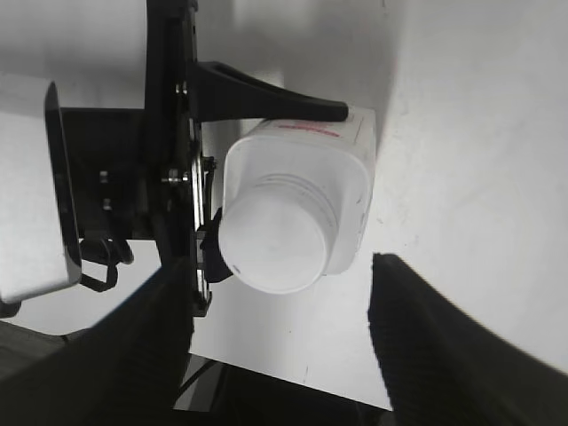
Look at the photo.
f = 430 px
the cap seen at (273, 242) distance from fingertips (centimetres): 3
